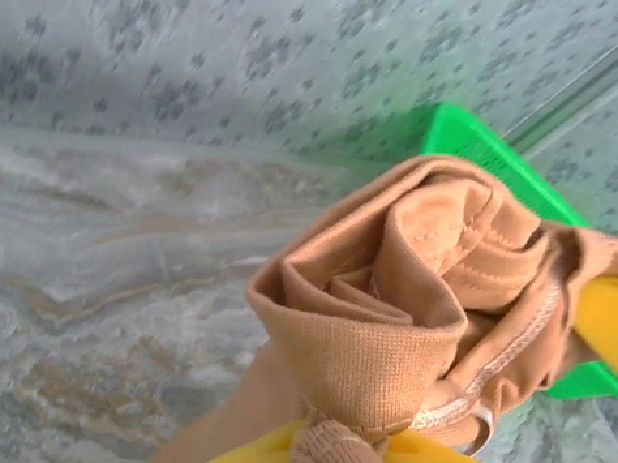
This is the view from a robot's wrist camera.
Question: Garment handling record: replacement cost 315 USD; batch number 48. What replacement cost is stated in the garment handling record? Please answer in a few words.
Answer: 315 USD

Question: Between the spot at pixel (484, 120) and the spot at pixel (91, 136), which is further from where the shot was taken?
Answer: spot at pixel (484, 120)

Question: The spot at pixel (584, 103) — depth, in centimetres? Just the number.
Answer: 70.9

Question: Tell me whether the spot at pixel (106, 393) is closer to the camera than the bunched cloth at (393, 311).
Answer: No.

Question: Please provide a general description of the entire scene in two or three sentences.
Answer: A bunched piece of tan fabric with visible stitching is held in front of the camera, with yellow parts visible at the lower and right edges of the view. Behind it is a bright green plastic object. The background consists of a grey and brown marbled surface and a pale grey surface with a darker floral pattern.

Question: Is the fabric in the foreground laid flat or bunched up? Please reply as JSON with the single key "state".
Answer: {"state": "bunched up"}

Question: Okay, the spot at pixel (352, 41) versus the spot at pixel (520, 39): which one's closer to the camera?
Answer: spot at pixel (352, 41)

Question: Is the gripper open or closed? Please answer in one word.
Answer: Closed

